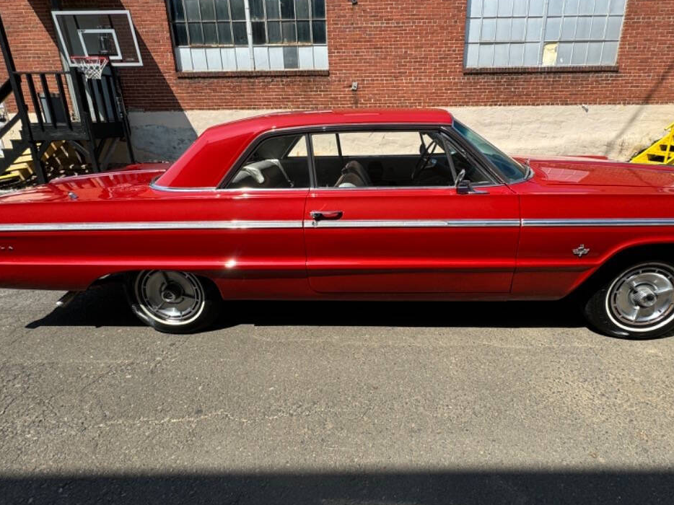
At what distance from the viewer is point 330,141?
9.99ft

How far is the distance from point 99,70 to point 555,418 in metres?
8.77

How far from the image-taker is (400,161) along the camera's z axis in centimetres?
340

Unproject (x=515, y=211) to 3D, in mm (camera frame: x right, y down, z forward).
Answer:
(1128, -266, 2566)

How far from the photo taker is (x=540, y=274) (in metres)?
2.69

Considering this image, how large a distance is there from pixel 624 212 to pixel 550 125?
6.84 metres

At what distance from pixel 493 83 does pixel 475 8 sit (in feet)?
4.87

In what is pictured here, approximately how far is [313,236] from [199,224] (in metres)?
0.74

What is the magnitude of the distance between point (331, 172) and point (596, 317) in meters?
2.15

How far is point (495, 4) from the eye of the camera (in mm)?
7723

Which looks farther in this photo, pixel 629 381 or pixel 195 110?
pixel 195 110

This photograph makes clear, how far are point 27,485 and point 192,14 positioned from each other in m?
8.61

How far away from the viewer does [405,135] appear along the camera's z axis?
8.78 feet

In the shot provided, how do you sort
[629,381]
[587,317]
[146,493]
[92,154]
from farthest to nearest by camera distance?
1. [92,154]
2. [587,317]
3. [629,381]
4. [146,493]

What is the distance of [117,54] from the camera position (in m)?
8.34

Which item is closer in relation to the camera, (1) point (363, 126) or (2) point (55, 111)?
(1) point (363, 126)

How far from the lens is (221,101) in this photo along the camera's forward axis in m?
8.68

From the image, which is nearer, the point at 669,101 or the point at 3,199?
the point at 3,199

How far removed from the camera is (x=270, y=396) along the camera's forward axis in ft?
8.22

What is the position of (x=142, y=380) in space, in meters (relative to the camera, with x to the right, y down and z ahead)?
(-1.17, 0.77, 2.71)

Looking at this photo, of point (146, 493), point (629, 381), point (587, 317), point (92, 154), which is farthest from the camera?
point (92, 154)

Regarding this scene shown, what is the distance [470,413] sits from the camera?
2282mm

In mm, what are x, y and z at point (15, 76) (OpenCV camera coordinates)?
(-5620, -3114, 7542)
